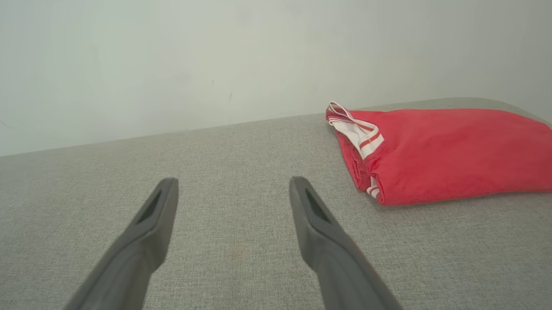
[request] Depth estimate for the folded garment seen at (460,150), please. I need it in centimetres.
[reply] ~27.4 centimetres.
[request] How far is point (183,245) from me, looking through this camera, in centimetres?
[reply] ~22.8 centimetres.
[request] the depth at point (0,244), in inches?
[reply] ~9.5 inches.
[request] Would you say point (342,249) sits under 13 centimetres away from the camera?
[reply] Yes.
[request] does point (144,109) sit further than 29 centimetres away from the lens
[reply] Yes.
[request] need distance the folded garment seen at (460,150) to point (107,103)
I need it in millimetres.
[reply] ~624 millimetres.
